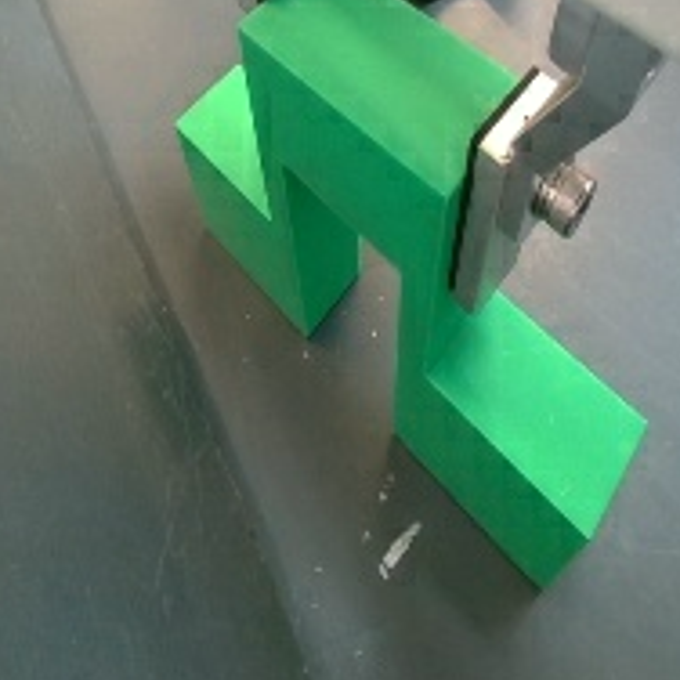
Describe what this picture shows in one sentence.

A green, bridge-shaped block with a foot at each end stands on a scuffed dark grey surface, with a metal gripper finger against its side.

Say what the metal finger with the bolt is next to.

The upper part of the green block

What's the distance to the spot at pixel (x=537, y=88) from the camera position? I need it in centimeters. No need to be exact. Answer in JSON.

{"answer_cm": 11}

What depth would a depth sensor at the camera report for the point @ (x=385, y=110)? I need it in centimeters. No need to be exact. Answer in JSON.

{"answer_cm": 12}

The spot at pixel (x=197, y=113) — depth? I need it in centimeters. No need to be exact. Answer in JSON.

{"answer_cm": 20}

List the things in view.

Green block, metal gripper finger, bolt, dark grey surface

